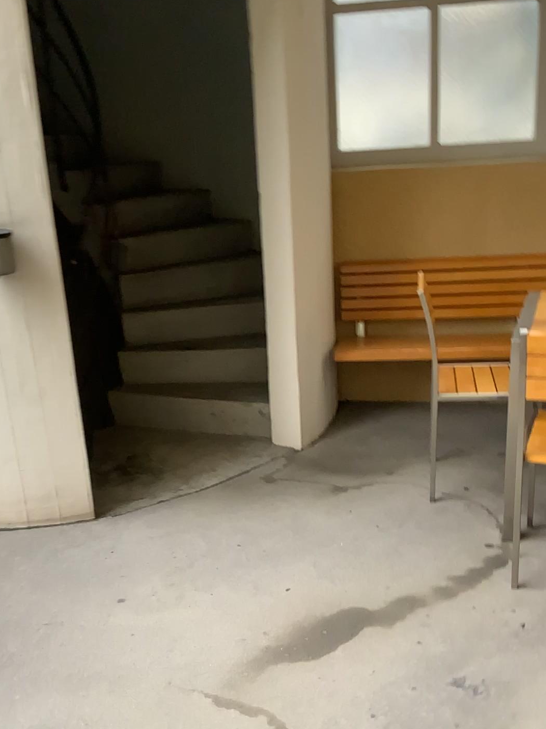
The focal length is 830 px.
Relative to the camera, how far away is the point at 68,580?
110 inches

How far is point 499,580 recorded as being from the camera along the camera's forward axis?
8.65 ft

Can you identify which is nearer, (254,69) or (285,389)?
(254,69)

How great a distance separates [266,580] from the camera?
8.95ft

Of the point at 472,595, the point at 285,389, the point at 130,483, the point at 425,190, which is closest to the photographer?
the point at 472,595

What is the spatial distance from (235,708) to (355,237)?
2.79m

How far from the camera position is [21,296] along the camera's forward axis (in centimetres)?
300

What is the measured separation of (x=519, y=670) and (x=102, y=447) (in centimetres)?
243

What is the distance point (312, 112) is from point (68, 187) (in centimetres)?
130

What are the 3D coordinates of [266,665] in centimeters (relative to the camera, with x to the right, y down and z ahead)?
(-2, 84, 227)

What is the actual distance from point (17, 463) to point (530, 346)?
1.93 metres

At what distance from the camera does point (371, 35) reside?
167 inches

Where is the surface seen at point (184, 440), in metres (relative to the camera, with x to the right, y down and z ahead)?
(-0.44, 0.38, 4.10)

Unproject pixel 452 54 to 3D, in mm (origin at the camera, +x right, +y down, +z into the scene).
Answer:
(901, -1547, 4229)

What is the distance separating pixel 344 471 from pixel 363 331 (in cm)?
100

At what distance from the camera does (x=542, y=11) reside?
4.07 meters

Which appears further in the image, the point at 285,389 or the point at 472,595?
the point at 285,389

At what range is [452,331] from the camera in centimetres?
426

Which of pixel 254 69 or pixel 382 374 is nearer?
pixel 254 69

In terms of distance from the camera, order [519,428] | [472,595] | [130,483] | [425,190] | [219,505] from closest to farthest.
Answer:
[472,595] → [519,428] → [219,505] → [130,483] → [425,190]

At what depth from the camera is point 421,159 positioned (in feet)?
14.0

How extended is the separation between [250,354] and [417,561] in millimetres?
1933

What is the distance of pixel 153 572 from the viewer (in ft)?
9.26
